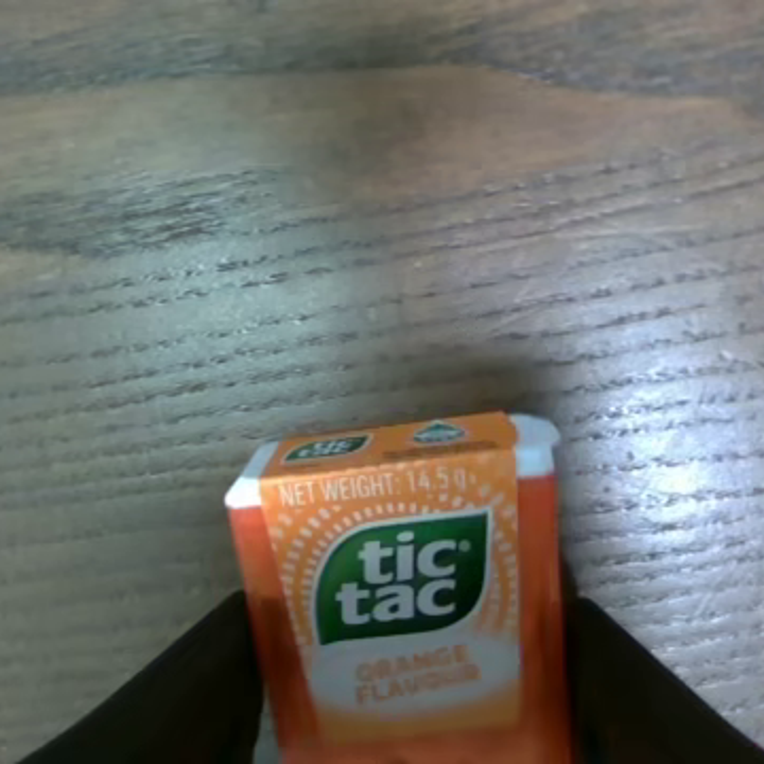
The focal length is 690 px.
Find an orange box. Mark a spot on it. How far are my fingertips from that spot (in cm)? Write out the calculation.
Where the fingertips would meet: pixel (400, 638), depth ≈ 9.6 cm
Orange box: pixel (393, 518), depth ≈ 7.8 cm
Forward = object depth - fingertip depth = 7.8 - 9.6 = -1.8 cm
Right of the fingertips ≈ -0.1 cm
Down from the fingertips ≈ -2.0 cm
Straight-line distance = √(forward² + right² + down²) = √((-1.8)² + (-0.1)² + (-2.0)²) = 2.7 cm
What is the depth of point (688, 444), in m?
0.091
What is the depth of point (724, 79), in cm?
8.2
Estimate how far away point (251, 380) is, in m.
0.090
